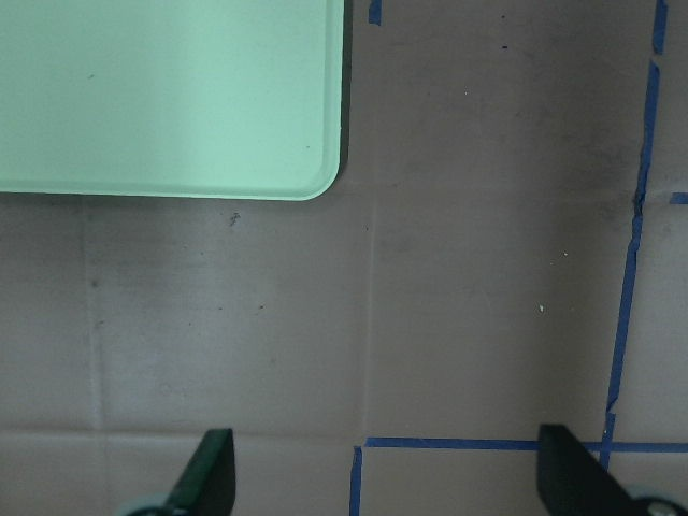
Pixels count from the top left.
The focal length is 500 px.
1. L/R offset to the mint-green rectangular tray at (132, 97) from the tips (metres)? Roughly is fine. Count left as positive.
0.19
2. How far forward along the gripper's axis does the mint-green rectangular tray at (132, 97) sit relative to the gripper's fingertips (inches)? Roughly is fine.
11
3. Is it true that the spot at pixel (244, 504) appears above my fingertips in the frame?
no
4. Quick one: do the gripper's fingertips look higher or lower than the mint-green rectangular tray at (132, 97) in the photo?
lower
